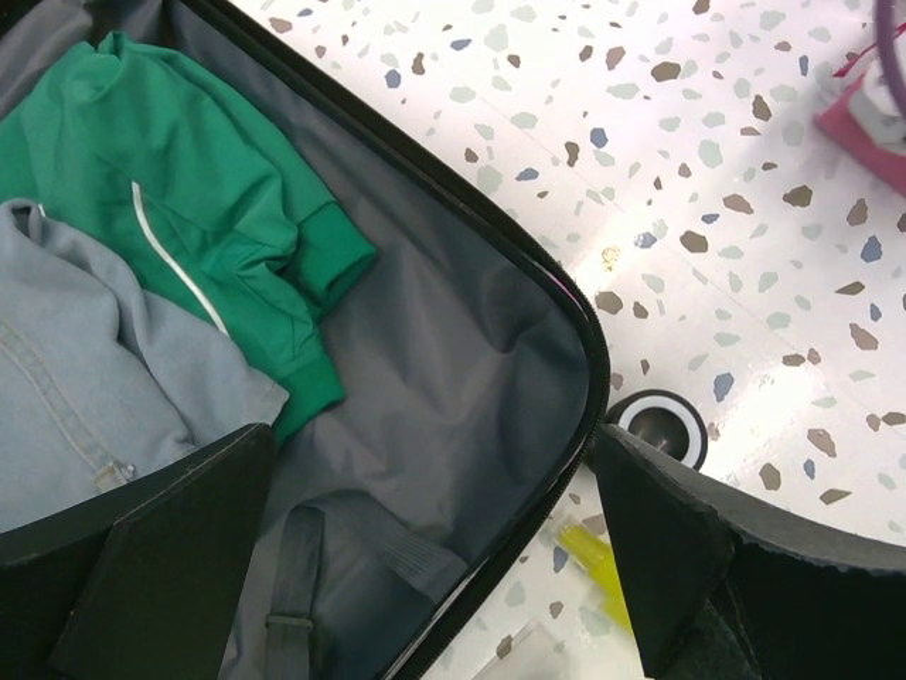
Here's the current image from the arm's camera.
Q: Sideways distance, fingertips to the light blue denim garment seen at (85, 369)? In cm, please. Use signs: + is right.
A: -18.7
Q: Is the gripper to the left of the bottle seen at (595, 560) in the image?
A: Yes
Q: from the fingertips, is the case wheel seen at (661, 422) under 8 centimeters away
A: No
Q: What's the remaining forward stroke to the light blue denim garment seen at (85, 369)? In cm, please.
A: 10.0
